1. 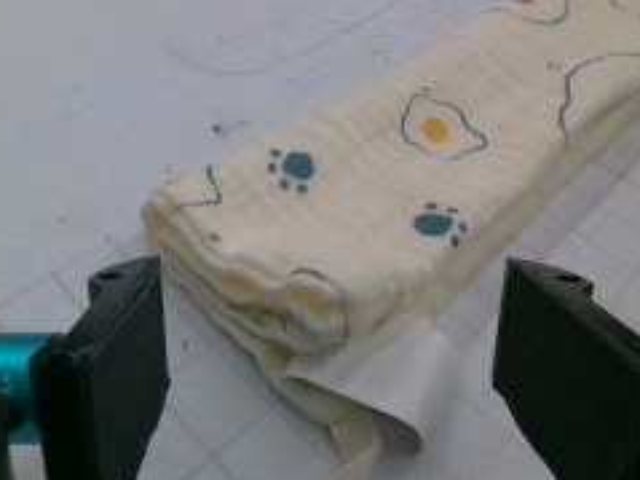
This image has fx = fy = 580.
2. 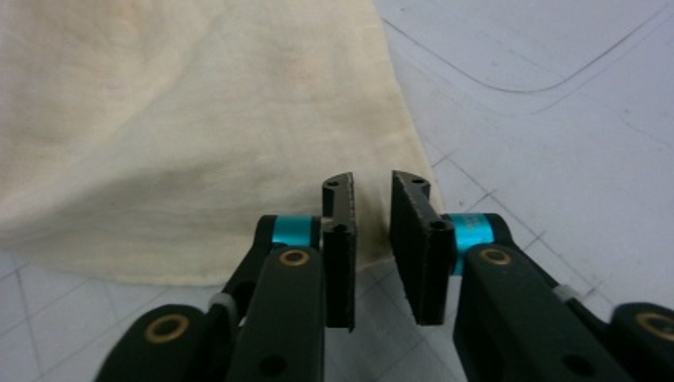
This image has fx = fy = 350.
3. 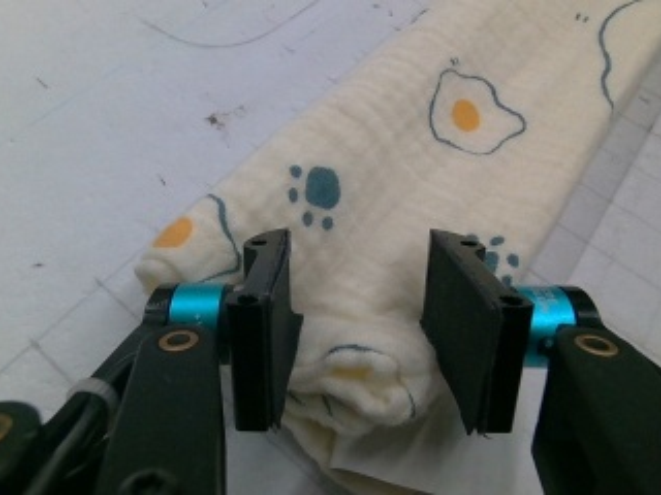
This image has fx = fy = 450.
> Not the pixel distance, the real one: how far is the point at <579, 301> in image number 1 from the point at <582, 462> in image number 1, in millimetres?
Roughly 23 mm.
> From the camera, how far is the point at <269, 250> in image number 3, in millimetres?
Roughly 84 mm.
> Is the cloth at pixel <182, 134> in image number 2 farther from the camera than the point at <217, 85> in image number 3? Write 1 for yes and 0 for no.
0
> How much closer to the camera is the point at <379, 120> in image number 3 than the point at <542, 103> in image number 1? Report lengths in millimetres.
106 mm.
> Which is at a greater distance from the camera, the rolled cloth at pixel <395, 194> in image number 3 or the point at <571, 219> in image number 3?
The point at <571, 219> in image number 3.
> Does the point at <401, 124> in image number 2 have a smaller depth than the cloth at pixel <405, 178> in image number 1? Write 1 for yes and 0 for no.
1
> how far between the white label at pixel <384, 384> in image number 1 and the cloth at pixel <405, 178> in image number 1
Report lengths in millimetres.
Roughly 67 mm.
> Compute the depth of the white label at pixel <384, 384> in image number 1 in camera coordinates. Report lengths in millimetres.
Roughly 141 mm.
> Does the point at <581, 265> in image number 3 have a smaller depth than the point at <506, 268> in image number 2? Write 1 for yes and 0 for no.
0
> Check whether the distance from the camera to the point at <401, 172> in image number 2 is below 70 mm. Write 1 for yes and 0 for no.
0
